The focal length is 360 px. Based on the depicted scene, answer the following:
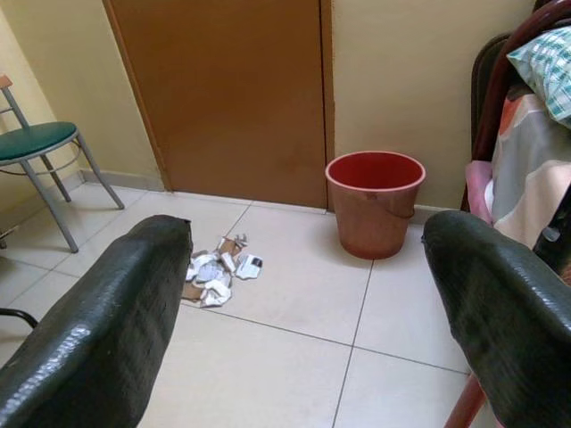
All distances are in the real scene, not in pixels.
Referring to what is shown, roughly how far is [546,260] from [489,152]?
862 millimetres

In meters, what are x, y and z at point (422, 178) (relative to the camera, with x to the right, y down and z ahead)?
(0.403, -0.077, 1.077)

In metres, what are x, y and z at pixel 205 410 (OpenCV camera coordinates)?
(-0.189, 0.485, 0.852)

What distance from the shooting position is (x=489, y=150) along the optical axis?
3.236 feet

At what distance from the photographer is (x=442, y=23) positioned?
3.208 feet

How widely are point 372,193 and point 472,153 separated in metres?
0.319

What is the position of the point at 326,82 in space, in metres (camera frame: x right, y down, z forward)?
(0.130, -0.397, 1.186)

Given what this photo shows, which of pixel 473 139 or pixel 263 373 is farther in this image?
pixel 473 139

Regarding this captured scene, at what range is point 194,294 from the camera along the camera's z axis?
113.8cm

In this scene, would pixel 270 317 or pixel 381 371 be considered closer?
pixel 381 371

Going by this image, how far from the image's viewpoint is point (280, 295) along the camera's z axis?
1.117 m

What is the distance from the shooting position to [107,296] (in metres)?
0.062

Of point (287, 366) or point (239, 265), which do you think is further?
point (239, 265)

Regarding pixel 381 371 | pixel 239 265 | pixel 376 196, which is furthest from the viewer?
pixel 239 265

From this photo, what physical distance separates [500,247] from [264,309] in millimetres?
1054

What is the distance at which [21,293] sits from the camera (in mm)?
1236

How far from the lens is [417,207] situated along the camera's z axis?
1303mm

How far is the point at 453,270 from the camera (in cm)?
8.6

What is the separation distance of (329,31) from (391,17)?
18.0cm

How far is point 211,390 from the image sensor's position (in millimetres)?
890

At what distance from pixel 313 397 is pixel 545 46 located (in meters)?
0.910

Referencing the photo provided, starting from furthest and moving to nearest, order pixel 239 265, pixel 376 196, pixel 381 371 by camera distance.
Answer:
pixel 239 265 → pixel 376 196 → pixel 381 371

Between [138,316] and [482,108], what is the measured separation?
1.108m
